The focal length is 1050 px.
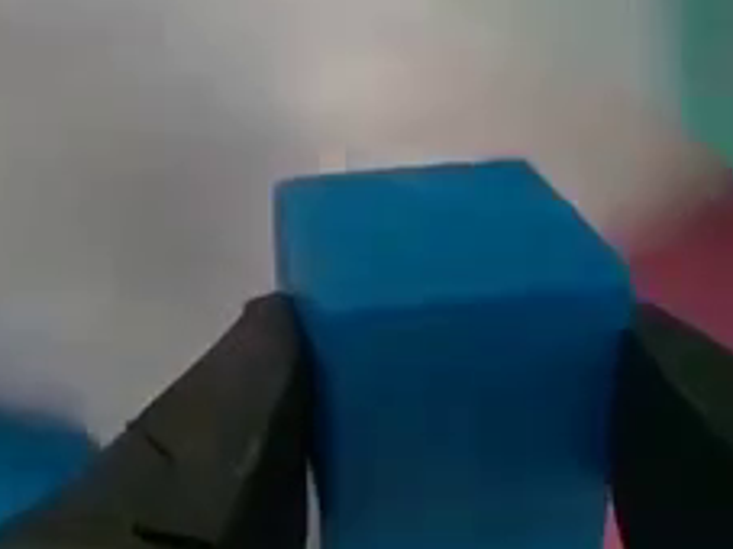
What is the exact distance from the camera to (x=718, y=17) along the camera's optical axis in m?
0.177

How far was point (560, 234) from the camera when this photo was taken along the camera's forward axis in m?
0.102

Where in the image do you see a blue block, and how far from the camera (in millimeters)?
(453, 385), 94 millimeters

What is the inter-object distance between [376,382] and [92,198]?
6.0cm

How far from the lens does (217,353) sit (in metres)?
0.091

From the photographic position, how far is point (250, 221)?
151 millimetres

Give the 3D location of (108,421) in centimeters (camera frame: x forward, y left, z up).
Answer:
(16.0, 3.9, -2.2)

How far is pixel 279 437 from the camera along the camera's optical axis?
8.2 cm

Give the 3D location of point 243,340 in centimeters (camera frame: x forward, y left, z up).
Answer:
(9.4, 1.1, -0.6)

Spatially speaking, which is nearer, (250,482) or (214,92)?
(250,482)

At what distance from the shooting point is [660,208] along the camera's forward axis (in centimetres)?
20.0

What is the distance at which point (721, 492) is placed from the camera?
0.246 feet

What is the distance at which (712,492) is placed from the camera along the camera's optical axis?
77mm

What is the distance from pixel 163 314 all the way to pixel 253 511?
8.4 centimetres

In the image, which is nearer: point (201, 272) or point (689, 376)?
point (689, 376)

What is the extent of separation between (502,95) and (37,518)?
11.4cm

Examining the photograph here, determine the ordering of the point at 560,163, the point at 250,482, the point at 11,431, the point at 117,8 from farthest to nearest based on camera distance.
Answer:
the point at 560,163
the point at 11,431
the point at 117,8
the point at 250,482
